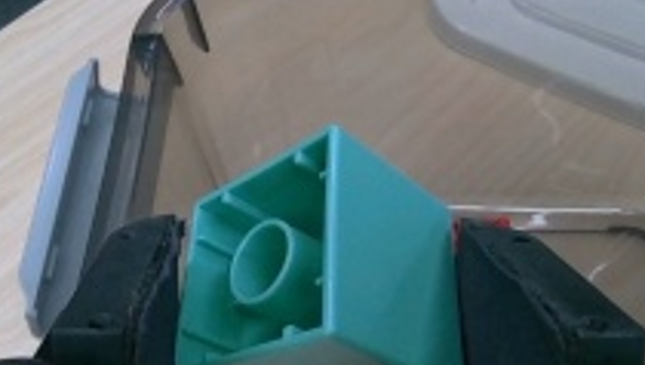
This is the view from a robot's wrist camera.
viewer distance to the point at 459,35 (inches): 9.6
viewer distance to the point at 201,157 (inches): 9.6
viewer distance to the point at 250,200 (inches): 4.4
